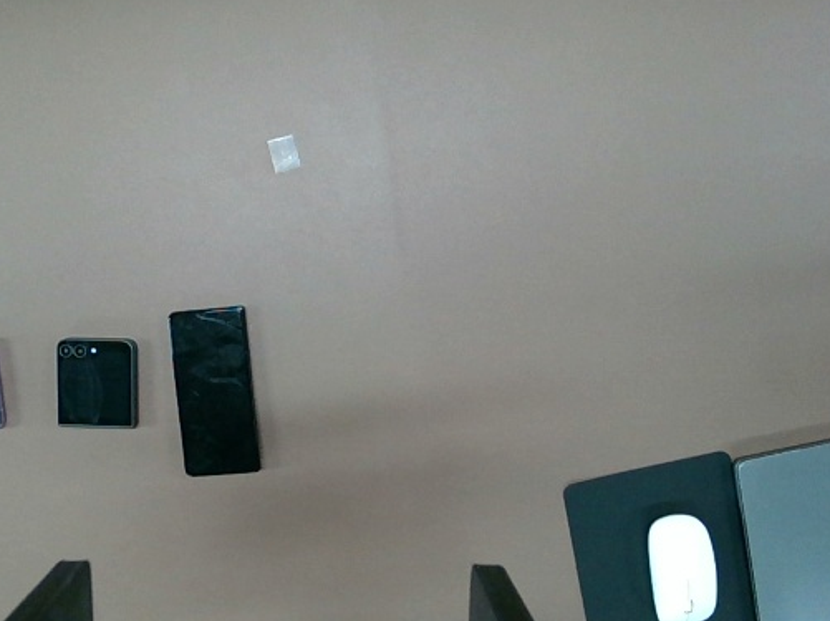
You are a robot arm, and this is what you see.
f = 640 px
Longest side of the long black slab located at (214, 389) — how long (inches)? Tip to tip, the long black slab located at (214, 389) measures about 6.2 in.
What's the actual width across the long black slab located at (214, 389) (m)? The width across the long black slab located at (214, 389) works out to 0.070 m.
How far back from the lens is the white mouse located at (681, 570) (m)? The range from the camera to the white mouse located at (681, 570) is 0.610 m.
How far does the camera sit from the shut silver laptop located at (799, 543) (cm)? The shut silver laptop located at (799, 543) is at a depth of 61.1 cm.
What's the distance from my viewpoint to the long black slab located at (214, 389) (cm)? From where the picture was taken, the long black slab located at (214, 389) is about 59.8 cm away.
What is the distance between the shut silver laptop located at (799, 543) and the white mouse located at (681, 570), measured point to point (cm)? The segment joining the shut silver laptop located at (799, 543) and the white mouse located at (681, 570) has a length of 11.6 cm.
